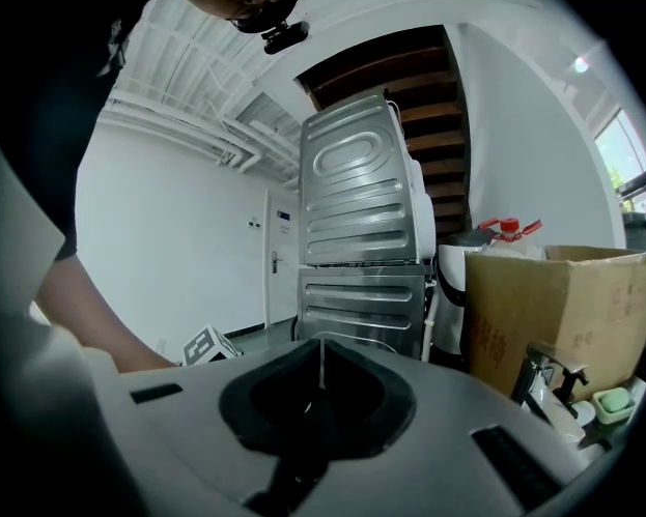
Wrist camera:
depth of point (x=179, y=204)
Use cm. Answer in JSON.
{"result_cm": 129.1}
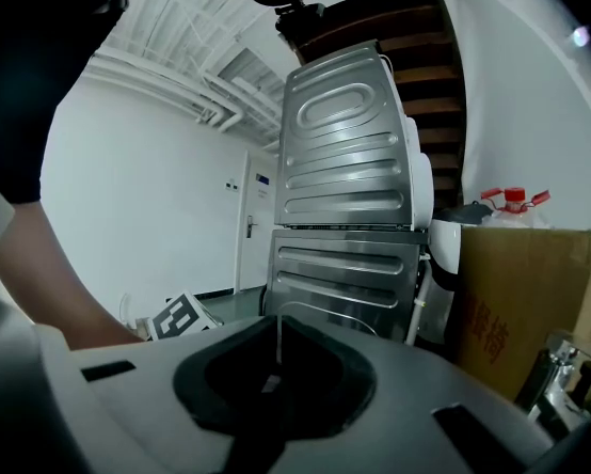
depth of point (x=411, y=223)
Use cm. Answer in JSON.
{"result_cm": 37.7}
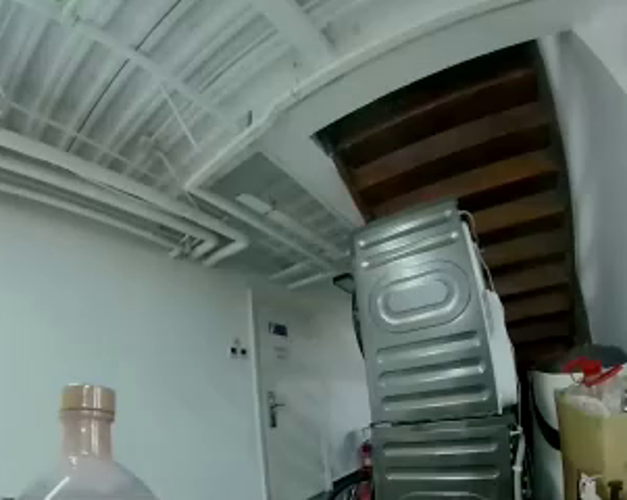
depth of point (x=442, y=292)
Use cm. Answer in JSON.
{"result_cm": 111.5}
